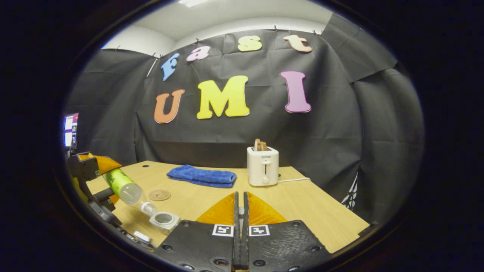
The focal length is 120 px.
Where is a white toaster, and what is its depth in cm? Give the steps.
Location: (262, 159)
Opposite edges: (247, 166), (278, 166)
Span in the image = 278 − 247 = 31 px
Physical span ≈ 12.8 cm
Depth = focal length × physical span ÷ span in the image = 120 × 12.8 ÷ 31 = 49.5 cm
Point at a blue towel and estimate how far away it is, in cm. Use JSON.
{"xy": [209, 178], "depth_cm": 50.2}
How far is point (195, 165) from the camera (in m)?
0.766
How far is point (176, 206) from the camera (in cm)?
28.9
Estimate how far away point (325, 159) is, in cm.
61.5
